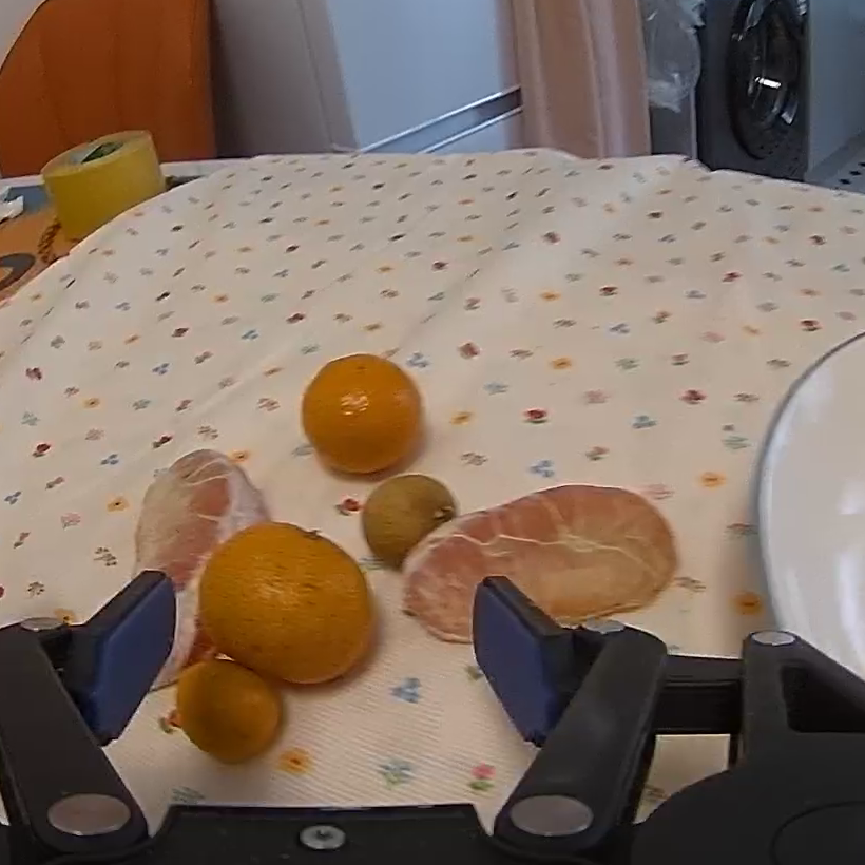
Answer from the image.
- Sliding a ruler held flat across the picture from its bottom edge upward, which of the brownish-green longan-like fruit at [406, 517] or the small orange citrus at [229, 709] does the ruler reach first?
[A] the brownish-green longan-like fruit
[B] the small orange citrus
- B
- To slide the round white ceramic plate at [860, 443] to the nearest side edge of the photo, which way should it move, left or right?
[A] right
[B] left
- A
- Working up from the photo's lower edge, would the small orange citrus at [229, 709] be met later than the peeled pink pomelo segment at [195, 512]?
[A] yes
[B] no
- B
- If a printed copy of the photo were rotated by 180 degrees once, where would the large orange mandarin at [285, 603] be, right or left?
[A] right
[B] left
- A
